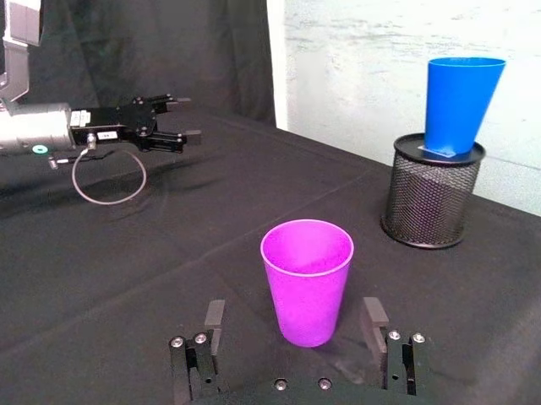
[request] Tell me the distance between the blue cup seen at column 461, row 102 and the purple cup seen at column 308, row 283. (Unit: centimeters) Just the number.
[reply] 22.1
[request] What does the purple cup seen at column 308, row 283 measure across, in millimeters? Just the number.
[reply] 55
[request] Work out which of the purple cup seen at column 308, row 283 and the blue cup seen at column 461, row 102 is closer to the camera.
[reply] purple cup
